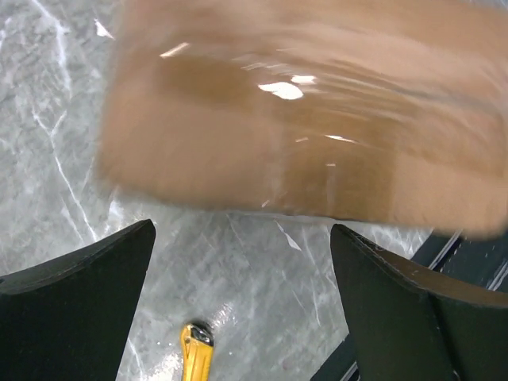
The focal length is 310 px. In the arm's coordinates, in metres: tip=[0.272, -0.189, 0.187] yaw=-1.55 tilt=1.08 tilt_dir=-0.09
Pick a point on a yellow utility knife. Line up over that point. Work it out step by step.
Yellow utility knife: at (196, 340)
Spot straight below the gripper: (210, 240)
Error right in the image ≈ -0.011 m
Error up in the image ≈ -0.094 m
Image right, in the arm's axes = (cos(yaw), sin(yaw)) = (cos(-1.55), sin(-1.55)) = (0.021, -1.000)
Image up, in the arm's axes = (-sin(yaw), cos(yaw)) = (1.000, 0.021)
Move = error right · image right + error up · image up = -0.011 · (0.021, -1.000) + (-0.094) · (1.000, 0.021) = (-0.094, 0.009) m
Target = tip + move = (0.272, -0.189) + (-0.094, 0.009) = (0.178, -0.180) m
Length of the move = √((-0.094)² + 0.009²) = 0.094 m
Lined up before the move (within 0.02 m)? 0.094 ≥ 0.02, so no
